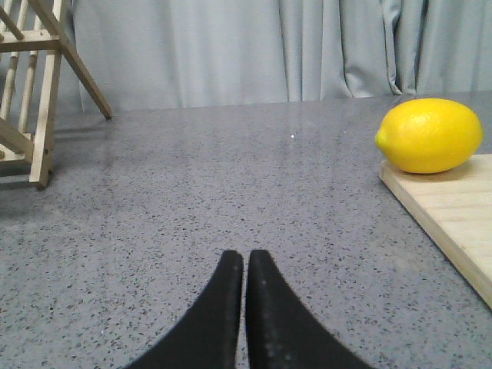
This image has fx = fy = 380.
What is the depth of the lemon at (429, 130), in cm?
31.9
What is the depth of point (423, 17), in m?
0.649
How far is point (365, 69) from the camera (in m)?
0.683
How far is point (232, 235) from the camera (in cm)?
29.9
